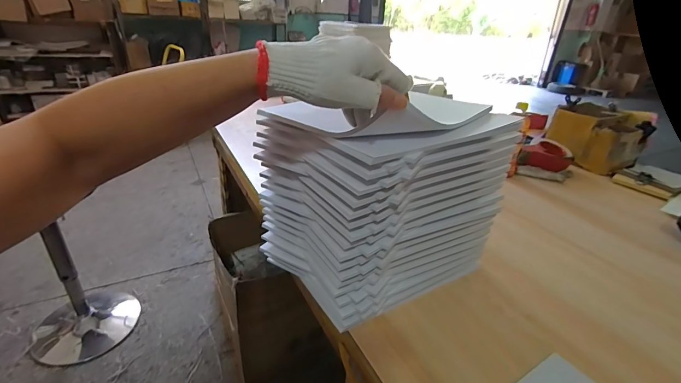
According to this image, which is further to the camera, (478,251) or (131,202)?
(131,202)

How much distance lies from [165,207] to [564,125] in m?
2.13

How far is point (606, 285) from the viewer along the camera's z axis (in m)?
0.59

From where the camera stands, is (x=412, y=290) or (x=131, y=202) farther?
(x=131, y=202)

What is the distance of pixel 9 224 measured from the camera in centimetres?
25.3

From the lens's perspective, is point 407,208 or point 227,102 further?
point 407,208

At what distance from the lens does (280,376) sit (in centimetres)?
122.0

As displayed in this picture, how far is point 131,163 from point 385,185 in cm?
24.8

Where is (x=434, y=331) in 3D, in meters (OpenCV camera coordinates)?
(0.126, 0.188, 0.462)

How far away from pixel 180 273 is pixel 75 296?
0.41 metres

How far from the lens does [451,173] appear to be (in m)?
0.43

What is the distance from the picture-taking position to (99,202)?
219.6 cm

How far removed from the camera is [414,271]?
50.6 centimetres

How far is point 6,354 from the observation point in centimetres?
124.4

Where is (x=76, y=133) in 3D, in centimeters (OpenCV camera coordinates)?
(-21.7, -4.8, 28.2)

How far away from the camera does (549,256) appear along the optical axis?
25.35 inches

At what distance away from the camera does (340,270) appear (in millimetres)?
414

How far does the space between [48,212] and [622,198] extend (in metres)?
1.14

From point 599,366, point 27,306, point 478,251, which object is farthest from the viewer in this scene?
point 27,306

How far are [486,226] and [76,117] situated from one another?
0.54 meters

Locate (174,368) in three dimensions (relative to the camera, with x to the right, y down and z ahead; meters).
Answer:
(-0.604, 0.641, 1.243)

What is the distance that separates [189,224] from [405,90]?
1.92m

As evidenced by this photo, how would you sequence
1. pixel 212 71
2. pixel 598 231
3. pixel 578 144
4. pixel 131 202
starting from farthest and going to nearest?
pixel 131 202, pixel 578 144, pixel 598 231, pixel 212 71
